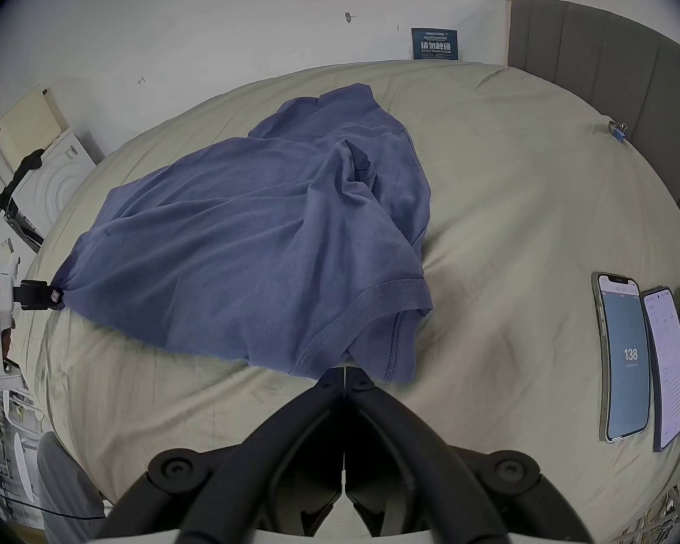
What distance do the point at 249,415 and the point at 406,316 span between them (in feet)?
0.412

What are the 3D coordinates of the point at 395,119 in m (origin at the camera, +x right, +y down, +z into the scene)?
(0.079, -0.219, 0.297)

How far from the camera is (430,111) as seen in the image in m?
0.297

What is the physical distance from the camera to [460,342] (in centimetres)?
14.1

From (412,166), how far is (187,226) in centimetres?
25.8

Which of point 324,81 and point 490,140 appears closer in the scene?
point 490,140

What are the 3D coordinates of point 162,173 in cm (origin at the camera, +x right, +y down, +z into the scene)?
(-31.6, -17.2, 33.2)

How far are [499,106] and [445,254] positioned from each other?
339 millimetres

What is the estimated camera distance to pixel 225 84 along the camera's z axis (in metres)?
0.751

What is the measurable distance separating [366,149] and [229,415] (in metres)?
0.281

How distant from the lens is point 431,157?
0.777 feet

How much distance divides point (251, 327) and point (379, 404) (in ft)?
0.381

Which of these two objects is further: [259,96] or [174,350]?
[259,96]

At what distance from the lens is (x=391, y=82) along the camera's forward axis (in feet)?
1.315

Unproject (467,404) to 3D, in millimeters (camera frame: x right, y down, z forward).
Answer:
(77, 82, 121)

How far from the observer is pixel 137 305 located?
0.637ft

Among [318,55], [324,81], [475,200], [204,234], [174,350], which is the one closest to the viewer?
[174,350]

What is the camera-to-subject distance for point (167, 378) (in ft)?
0.531

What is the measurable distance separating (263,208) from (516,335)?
24.4 cm

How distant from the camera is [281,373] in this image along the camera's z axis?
0.153m

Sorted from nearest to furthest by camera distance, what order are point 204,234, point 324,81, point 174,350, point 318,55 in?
point 174,350, point 204,234, point 324,81, point 318,55

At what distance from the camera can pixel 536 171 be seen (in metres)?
0.197

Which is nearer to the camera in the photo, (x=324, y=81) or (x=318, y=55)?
(x=324, y=81)
